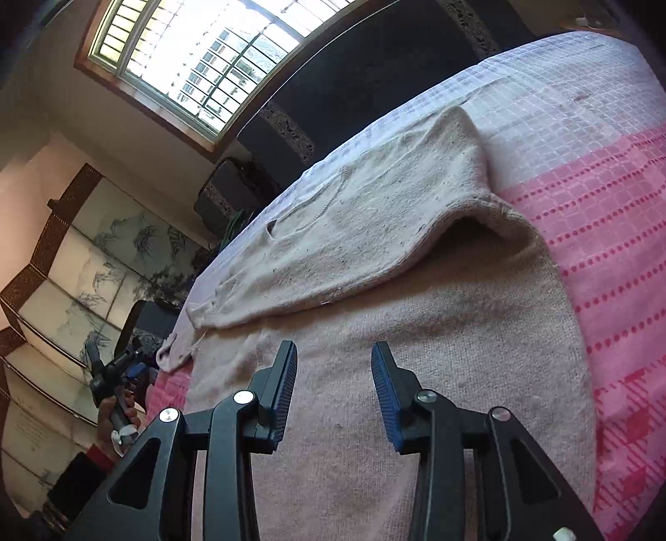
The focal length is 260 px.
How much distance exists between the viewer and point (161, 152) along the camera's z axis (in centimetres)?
145.6

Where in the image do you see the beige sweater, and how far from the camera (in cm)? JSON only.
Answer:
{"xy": [396, 312], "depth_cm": 14.7}

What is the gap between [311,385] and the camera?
168mm

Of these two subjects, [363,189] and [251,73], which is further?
[251,73]

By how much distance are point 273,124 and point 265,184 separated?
1.406 feet

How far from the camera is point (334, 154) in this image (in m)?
0.419

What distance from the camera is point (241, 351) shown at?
0.256 meters

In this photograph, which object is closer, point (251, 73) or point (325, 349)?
point (325, 349)

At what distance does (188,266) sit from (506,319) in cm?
227.9

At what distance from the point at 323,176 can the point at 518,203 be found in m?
0.322

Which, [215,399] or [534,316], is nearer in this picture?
[534,316]

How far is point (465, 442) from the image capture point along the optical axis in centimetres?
6.3

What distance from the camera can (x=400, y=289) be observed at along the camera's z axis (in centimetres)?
15.4

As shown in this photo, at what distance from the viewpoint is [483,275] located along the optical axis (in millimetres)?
116

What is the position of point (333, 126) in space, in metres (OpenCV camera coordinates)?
(0.007, -0.744, 1.050)

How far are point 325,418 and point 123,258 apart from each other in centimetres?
223.5

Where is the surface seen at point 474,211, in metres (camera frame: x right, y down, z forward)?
(0.075, -0.038, 0.116)

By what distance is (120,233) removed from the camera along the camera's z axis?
5.070 feet
